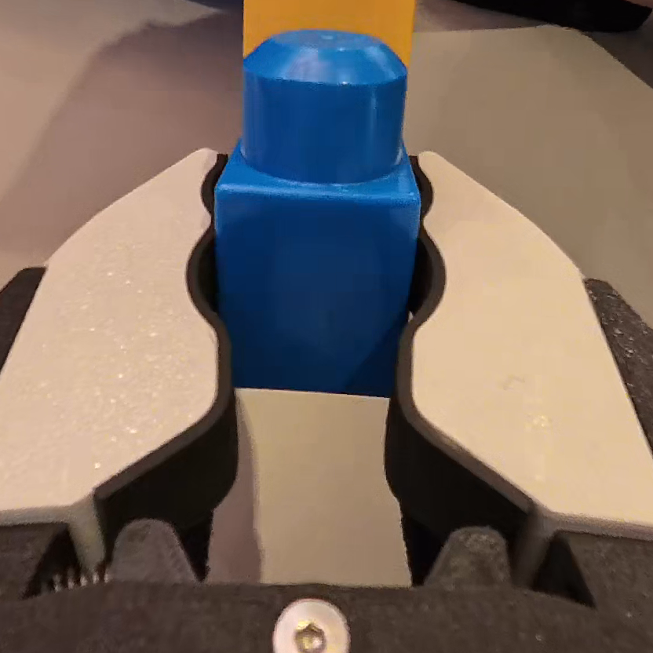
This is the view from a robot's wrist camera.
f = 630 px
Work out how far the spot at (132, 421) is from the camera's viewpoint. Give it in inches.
2.9 inches
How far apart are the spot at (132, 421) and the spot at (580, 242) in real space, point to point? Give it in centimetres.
31.3 centimetres
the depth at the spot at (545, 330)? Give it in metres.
0.086 metres
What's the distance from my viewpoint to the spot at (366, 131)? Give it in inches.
3.5 inches
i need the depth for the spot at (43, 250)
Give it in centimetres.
26.9 centimetres
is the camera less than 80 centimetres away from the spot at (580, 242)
Yes
